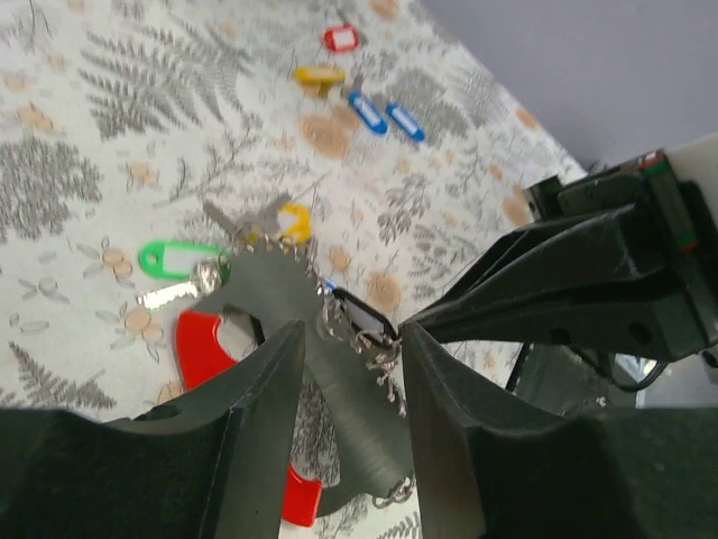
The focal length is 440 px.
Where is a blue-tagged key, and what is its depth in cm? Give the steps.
Position in the image: (397, 112)
Edge pixels: (388, 104), (424, 139)
Apparent size = √((424 − 388)² + (139 − 104)²) = 50 px
True size ≈ 4.9 cm
Distance from the camera = focal length × true size ÷ apparent size = 440 × 4.9 ÷ 50 = 43.1 cm
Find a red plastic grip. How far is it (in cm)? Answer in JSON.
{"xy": [203, 359], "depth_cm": 21.0}
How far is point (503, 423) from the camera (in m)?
0.067
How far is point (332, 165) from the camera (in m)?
0.340
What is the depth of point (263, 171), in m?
0.301
